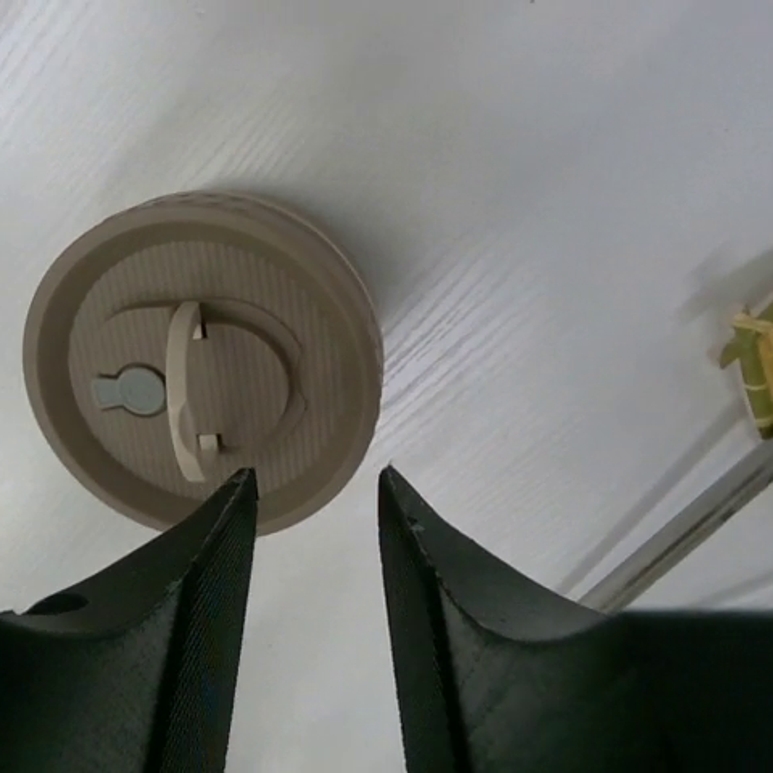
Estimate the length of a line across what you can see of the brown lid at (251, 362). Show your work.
Physical size ≈ 11.3 cm
Endpoints: (24, 352), (381, 369)
Size in the image = sqrt((381 - 24)^2 + (369 - 352)^2) = 357 px
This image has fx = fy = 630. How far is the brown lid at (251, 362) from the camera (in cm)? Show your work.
Distance from the camera = focal length * physical size / size in the image = 630 * 11.3 / 357 = 19.9 cm
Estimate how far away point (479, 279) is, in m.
0.243
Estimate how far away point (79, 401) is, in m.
0.208
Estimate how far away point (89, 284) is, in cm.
19.5
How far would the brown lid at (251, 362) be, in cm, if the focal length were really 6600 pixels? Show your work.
Distance from the camera = focal length * physical size / size in the image = 6600 * 11.3 / 357 = 208.9 cm
